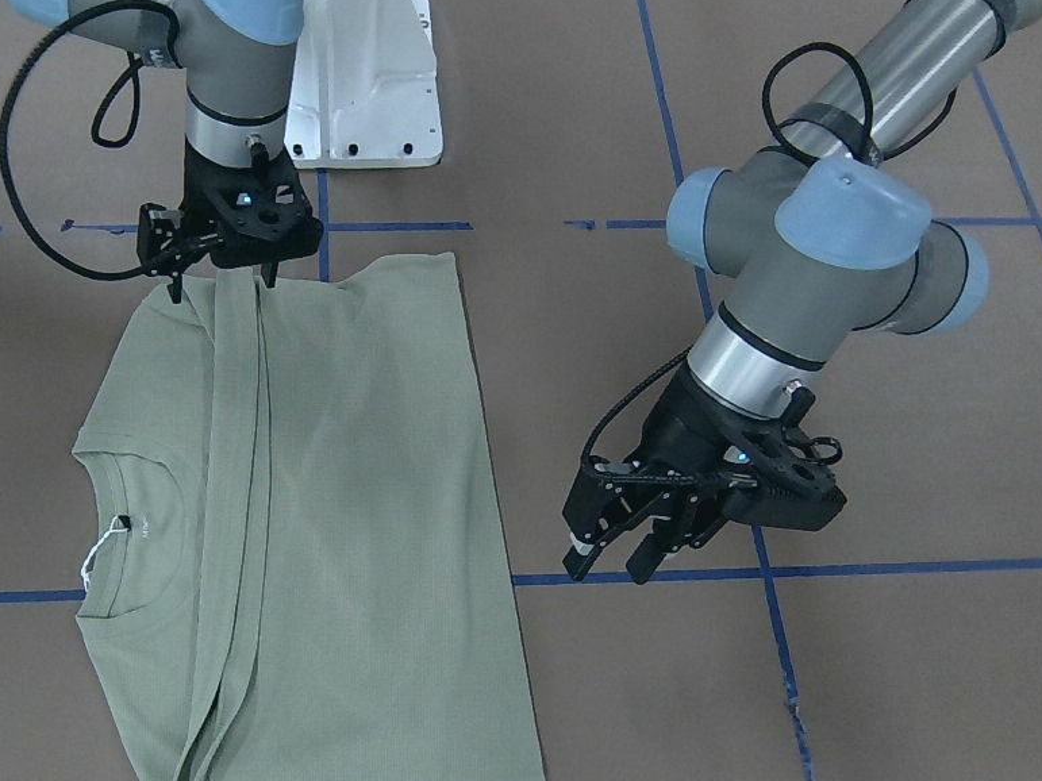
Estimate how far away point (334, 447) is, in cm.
87.9
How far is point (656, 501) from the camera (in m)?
0.649
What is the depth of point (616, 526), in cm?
66.5
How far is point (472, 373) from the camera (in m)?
0.912
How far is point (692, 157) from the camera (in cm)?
106.6
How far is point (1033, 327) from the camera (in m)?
0.986
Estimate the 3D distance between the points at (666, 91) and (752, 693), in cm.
71.2
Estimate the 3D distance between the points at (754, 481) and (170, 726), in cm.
50.2
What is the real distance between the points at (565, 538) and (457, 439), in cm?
13.6
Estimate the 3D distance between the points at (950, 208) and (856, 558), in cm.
46.3
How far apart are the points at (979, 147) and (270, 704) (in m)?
1.020
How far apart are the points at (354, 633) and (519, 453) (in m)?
0.238
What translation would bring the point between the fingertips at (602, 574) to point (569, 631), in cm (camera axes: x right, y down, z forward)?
-0.5, 6.3, 10.4
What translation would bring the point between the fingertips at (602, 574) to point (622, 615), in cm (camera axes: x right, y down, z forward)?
4.4, 5.0, 11.4
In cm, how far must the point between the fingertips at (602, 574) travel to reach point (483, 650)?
13.9
